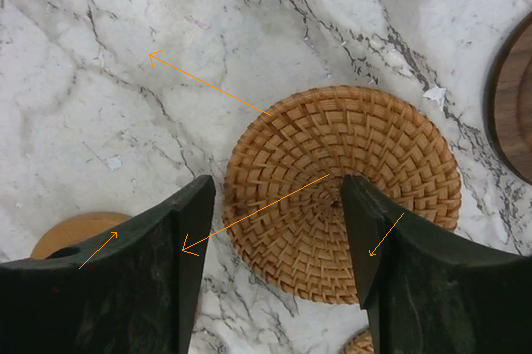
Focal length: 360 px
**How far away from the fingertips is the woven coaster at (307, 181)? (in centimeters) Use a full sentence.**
From the fingertips, the distance to the woven coaster at (307, 181) comes to 1.7 cm.

